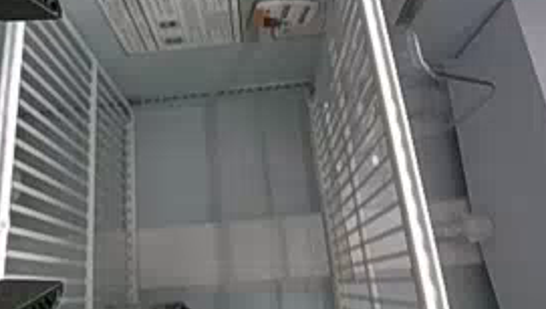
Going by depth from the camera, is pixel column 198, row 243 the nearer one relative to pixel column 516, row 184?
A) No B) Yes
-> A
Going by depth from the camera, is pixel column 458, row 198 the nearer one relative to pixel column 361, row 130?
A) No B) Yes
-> A
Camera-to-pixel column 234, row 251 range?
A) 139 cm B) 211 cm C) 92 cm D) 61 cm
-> D
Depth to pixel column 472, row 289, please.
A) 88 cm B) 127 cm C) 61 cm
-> C
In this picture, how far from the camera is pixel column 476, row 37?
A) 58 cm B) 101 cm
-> A
